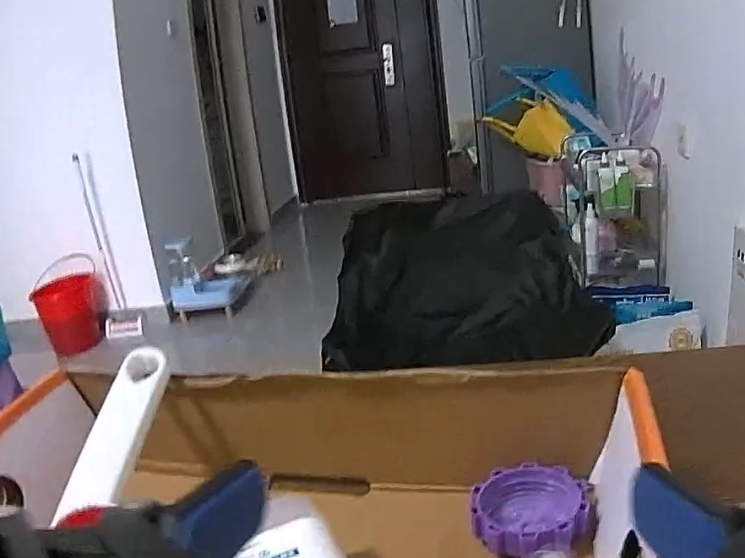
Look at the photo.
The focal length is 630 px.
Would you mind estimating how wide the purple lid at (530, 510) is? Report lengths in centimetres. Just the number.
5.4

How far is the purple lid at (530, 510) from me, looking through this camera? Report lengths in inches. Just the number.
10.8

